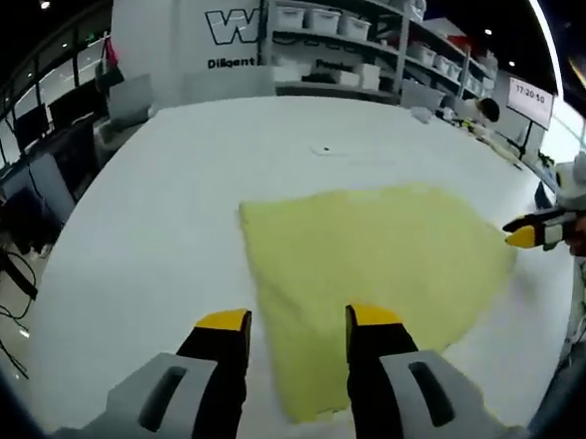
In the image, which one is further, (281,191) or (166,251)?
(281,191)

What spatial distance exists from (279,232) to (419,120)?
0.958m

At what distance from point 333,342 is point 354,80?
2473mm

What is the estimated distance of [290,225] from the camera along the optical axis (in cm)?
22.3

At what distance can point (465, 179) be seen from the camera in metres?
0.372

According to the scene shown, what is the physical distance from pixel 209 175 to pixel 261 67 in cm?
81.9

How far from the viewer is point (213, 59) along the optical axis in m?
1.705

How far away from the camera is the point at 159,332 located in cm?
12.8

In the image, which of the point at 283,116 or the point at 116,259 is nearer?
the point at 116,259

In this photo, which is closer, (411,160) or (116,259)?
(116,259)

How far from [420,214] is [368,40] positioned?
300.1 centimetres

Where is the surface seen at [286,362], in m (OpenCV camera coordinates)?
(-0.004, 0.101, 0.124)

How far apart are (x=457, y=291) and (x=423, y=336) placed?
74mm

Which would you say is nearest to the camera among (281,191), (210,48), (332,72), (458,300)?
(458,300)

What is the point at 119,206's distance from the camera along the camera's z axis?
235 mm

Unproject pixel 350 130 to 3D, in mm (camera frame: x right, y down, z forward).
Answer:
(149, -228, 495)

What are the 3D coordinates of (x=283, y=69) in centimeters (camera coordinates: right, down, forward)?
(-8.5, -135.8, 156.8)

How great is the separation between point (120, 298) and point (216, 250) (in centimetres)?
11.4

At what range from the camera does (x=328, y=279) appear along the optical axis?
0.177 metres

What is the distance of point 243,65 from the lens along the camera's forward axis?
6.136 feet

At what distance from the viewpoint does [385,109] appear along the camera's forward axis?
82.2 centimetres

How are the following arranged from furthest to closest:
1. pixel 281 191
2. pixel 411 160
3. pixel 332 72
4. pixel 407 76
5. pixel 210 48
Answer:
pixel 407 76 > pixel 332 72 > pixel 210 48 > pixel 411 160 > pixel 281 191

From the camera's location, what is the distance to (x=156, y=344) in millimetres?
120
